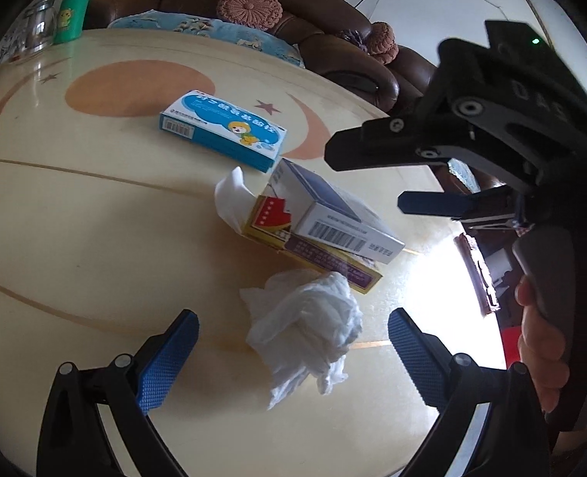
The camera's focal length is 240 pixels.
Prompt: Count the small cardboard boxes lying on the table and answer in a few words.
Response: three boxes

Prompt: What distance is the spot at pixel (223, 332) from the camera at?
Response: roughly 4.7 in

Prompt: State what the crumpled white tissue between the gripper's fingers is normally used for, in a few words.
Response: wiping or cleaning

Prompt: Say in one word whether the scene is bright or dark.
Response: bright

